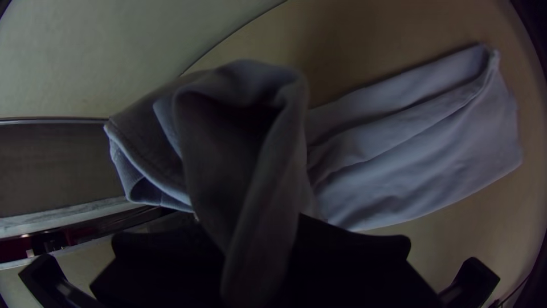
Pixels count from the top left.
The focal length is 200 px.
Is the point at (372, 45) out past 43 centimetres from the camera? No
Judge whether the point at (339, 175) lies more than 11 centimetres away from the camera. Yes
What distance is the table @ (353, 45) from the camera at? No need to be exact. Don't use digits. Twenty-three centimetres
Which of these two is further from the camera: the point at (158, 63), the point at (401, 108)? The point at (158, 63)
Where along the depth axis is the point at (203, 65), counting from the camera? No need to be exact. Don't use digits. Thirty-five centimetres
